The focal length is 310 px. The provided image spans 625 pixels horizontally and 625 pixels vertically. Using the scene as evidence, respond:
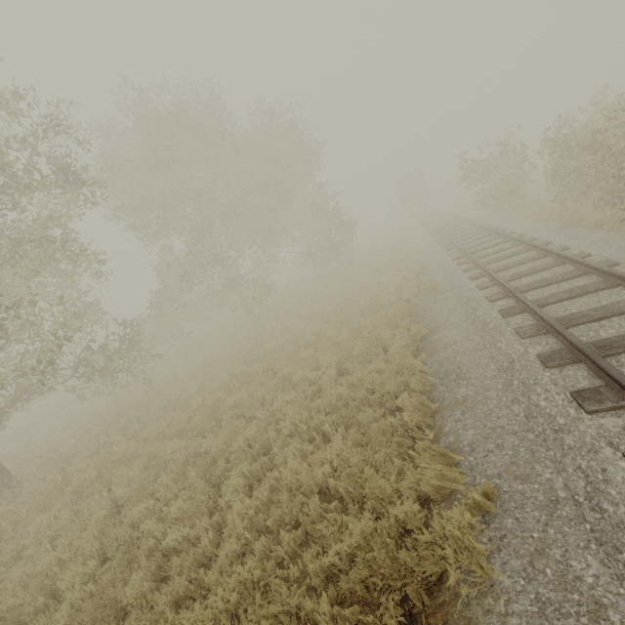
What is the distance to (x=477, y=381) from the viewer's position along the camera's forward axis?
17.1 ft

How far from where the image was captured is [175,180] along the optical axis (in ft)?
52.5

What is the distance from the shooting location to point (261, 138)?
68.5 feet

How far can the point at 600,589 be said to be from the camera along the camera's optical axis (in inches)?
94.0

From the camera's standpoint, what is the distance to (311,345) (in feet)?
36.9

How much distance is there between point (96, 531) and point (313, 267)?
69.5ft

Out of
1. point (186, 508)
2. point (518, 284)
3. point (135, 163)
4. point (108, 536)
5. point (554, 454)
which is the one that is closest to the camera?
point (554, 454)

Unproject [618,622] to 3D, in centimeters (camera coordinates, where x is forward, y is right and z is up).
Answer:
(220, 216, -218)

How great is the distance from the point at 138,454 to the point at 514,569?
8.59 meters

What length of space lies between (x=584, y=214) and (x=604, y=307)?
7.87 metres

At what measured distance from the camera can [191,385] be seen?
11.9 metres

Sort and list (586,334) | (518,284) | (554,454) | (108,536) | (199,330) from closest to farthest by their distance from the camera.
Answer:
(554,454) → (586,334) → (108,536) → (518,284) → (199,330)

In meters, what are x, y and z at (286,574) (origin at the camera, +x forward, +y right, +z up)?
(4.08, -0.34, -3.42)

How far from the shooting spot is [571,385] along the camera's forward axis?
4.12 meters

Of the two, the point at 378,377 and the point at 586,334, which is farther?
the point at 378,377

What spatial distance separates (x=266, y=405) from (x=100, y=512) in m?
4.00

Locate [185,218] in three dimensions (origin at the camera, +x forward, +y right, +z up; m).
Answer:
(17.28, -7.05, 5.21)

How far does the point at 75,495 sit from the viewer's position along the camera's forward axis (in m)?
7.94

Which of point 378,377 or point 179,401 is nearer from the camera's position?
point 378,377

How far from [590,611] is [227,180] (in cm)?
2342

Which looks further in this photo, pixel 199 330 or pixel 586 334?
pixel 199 330

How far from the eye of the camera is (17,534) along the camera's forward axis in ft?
25.5
